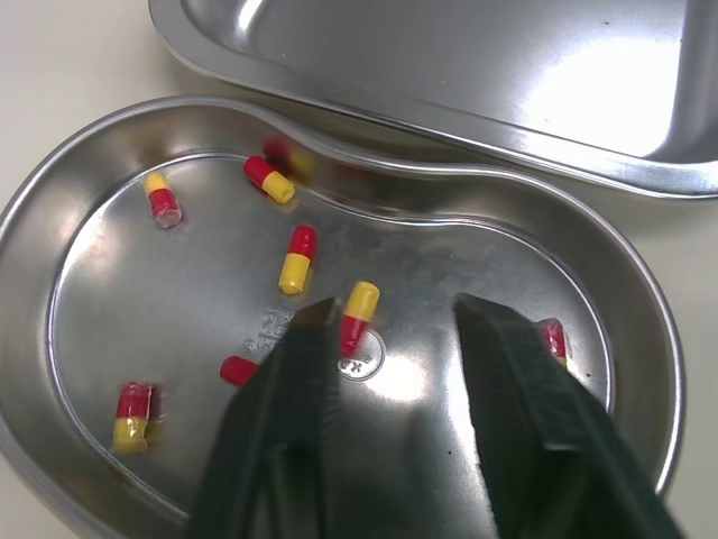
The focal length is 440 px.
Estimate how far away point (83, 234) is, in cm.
13.3
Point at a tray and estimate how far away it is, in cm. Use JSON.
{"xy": [116, 298], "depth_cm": 13.0}
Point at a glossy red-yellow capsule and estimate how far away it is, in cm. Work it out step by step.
Location: (163, 202)
Endpoints: (149, 174), (173, 226)
Apparent size = √((173 - 149)² + (226 - 174)²) = 57 px
Physical size ≈ 1.9 cm
Depth = focal length · physical size / apparent size = 440 · 1.9 / 57 = 14.7 cm
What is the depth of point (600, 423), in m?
0.060
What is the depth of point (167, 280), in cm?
13.3
